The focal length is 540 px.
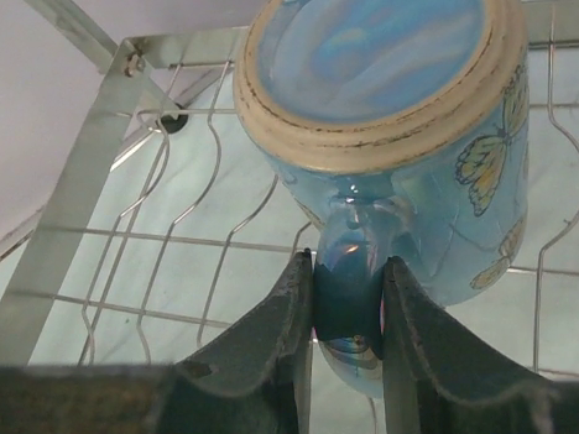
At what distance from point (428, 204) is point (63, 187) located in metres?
0.247

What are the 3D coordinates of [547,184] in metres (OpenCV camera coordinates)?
(0.138, -0.017, 0.270)

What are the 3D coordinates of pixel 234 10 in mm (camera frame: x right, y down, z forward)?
(-46, -177, 461)

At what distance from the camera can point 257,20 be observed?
159mm

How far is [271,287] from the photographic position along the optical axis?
0.388 feet

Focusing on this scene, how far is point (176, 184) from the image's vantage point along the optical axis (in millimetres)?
377

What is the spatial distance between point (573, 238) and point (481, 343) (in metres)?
0.201

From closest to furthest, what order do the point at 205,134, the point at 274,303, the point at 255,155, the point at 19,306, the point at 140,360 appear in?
the point at 274,303 → the point at 19,306 → the point at 140,360 → the point at 255,155 → the point at 205,134

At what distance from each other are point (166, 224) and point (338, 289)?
0.838ft

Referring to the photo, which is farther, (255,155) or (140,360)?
(255,155)

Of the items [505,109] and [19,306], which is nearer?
[505,109]

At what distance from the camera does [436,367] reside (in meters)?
0.070

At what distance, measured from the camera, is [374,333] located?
12.8 centimetres

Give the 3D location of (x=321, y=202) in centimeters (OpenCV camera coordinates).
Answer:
(0.9, -0.4, 14.5)

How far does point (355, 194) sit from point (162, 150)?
0.259 metres

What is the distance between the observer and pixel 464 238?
6.03 inches

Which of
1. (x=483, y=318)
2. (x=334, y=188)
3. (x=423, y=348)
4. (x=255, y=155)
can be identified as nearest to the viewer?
(x=423, y=348)

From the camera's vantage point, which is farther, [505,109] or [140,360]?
[140,360]

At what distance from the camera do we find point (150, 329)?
0.335 meters

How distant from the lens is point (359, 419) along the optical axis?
257 mm

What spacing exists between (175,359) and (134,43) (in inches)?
12.04

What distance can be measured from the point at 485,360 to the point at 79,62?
42.1cm

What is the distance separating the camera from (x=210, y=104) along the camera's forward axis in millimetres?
396
